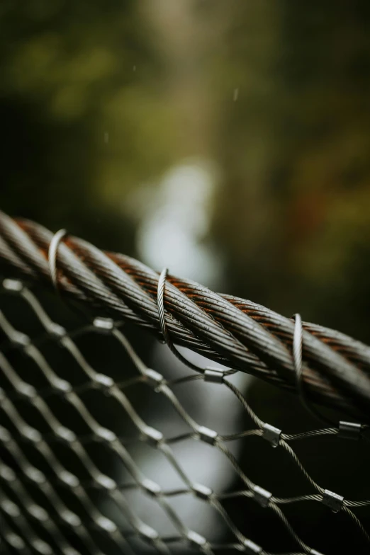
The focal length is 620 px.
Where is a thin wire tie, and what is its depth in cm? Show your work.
Location: (300, 369)
Edges: (293, 316), (315, 417)
Size in the image = sqrt((315 - 293)^2 + (417 - 316)^2) = 103 px
True size ≈ 4.8 cm
Depth = focal length * true size / size in the image = 620 * 4.8 / 103 = 28.9 cm
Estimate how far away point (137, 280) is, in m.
0.34
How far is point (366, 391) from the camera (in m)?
0.28
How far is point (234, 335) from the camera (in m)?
0.31
